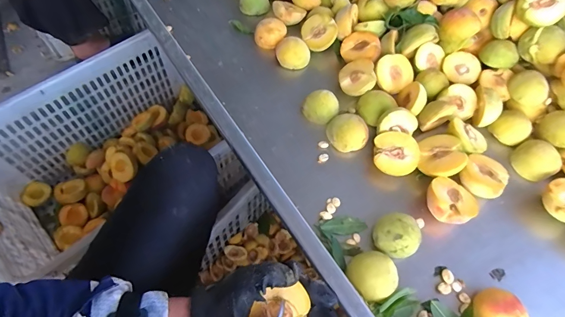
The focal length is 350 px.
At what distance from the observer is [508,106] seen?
1.887 feet

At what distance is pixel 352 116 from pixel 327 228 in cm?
17.2

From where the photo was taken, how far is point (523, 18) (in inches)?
21.66

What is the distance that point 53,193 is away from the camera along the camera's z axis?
0.82 metres

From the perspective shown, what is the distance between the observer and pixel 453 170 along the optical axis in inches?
18.88

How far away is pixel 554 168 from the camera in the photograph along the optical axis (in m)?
0.51

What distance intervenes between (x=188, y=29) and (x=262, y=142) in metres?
0.29

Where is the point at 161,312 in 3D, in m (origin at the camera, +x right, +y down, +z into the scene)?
(-0.119, 0.152, 0.341)

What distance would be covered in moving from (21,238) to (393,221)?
0.68 m

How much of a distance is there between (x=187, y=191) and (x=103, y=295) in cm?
13.7

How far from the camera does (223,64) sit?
596 mm

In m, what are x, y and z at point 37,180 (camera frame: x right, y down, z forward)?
(-0.594, 0.053, 0.838)

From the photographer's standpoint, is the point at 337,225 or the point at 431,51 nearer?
the point at 337,225

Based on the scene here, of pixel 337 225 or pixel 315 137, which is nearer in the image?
pixel 337 225

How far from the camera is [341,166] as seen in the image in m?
0.51

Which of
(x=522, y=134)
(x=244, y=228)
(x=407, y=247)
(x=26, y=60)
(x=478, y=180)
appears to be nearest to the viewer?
(x=407, y=247)

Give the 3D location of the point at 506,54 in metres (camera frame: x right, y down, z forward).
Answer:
(0.374, -0.174, 0.576)

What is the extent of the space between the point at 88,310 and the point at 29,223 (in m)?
0.57

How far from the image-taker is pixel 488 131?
558 mm

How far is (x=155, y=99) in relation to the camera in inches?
36.74

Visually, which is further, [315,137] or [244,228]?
[244,228]

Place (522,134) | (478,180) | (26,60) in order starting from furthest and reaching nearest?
(26,60), (522,134), (478,180)

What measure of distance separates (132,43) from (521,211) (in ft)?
2.66
